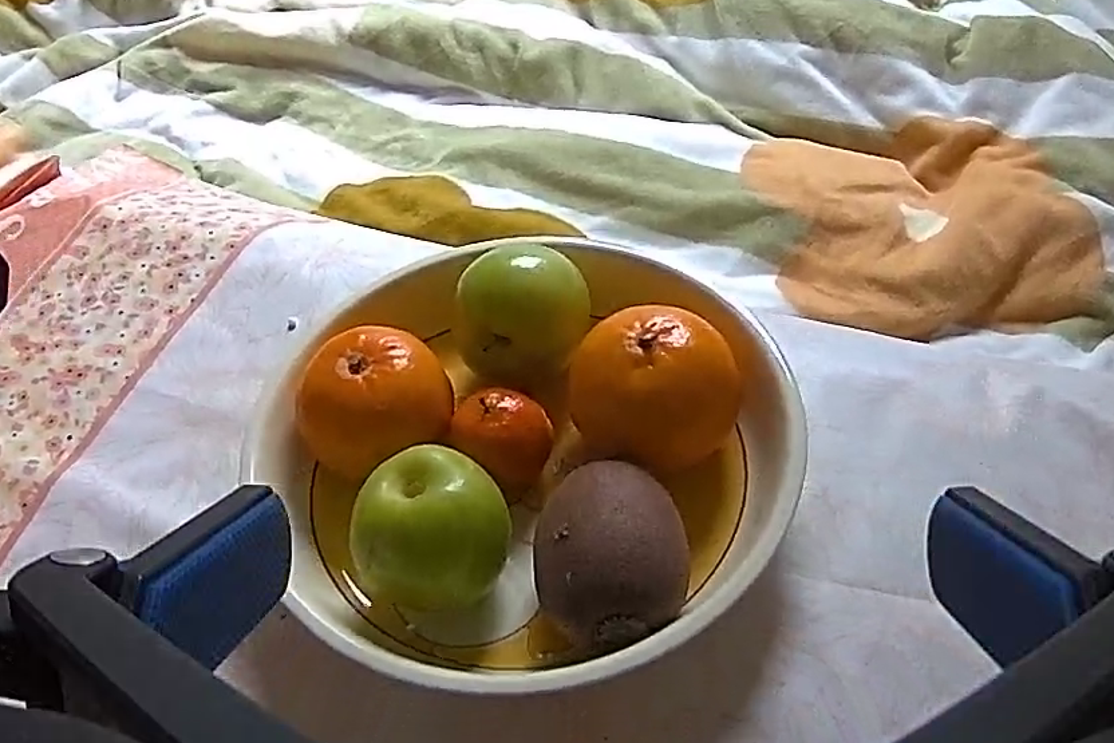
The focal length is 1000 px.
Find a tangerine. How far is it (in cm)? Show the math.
Pixel: (656, 382)
Edge pixels: (571, 367), (739, 407)
Size in pixels = √((739 − 571)² + (407 − 367)²) = 173 px
Physical size ≈ 6.0 cm
Distance from the camera = focal length × physical size / size in pixels = 1000 × 6.0 / 173 = 34.7 cm
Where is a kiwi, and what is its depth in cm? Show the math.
Pixel: (612, 557)
Edge pixels: (532, 564), (685, 544)
Size in pixels = √((685 − 532)² + (564 − 544)²) = 154 px
Physical size ≈ 4.8 cm
Distance from the camera = focal length × physical size / size in pixels = 1000 × 4.8 / 154 = 31.2 cm
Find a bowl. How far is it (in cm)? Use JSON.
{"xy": [738, 497], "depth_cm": 34.4}
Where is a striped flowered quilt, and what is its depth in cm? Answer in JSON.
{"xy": [1043, 122], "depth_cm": 75.5}
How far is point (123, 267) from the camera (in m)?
0.476
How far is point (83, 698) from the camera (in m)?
0.070
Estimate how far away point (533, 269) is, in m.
0.371
